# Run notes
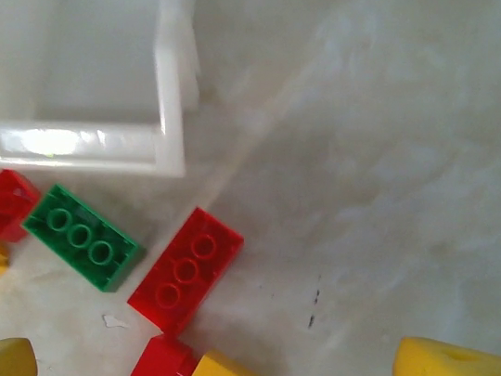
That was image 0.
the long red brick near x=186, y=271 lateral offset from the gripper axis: 14 millimeters left.
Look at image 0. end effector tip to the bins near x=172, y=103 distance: 122 millimeters.
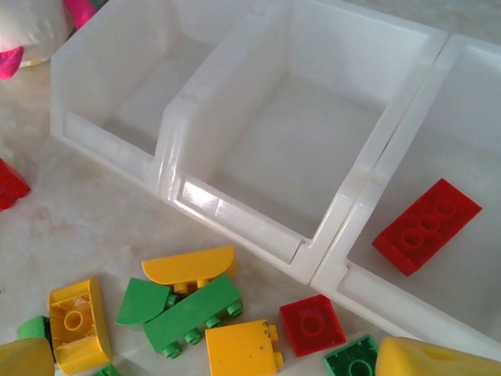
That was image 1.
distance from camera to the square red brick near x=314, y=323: 227 millimeters.
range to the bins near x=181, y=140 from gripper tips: 171 millimeters.
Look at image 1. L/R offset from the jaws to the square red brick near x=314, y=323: 62 millimeters right.
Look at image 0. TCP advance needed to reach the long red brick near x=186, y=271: 95 millimeters.
